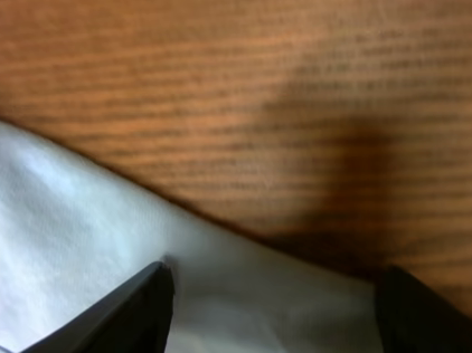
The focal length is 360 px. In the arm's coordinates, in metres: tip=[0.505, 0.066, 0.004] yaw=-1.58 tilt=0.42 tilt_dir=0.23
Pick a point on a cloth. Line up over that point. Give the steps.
Cloth: pixel (41, 230)
Going straight down, the gripper lands at: (275, 272)
Offset right in the image ≈ -0.074 m
Offset up in the image ≈ 0.008 m
Image right, in the arm's axes = (cos(yaw), sin(yaw)) = (cos(-1.58), sin(-1.58)) = (-0.009, -1.000)
Image up, in the arm's axes = (-sin(yaw), cos(yaw)) = (1.000, -0.009)
Move = offset right × image right + offset up × image up = -0.074 × (-0.009, -1.000) + 0.008 × (1.000, -0.009) = (0.009, 0.074) m
New position = tip + move = (0.505, 0.066) + (0.009, 0.074) = (0.514, 0.140) m
Distance to move = √(0.009² + 0.074²) = 0.075 m
Lined up to begin with (within 0.02 m)? 0.075 ≥ 0.02, so no
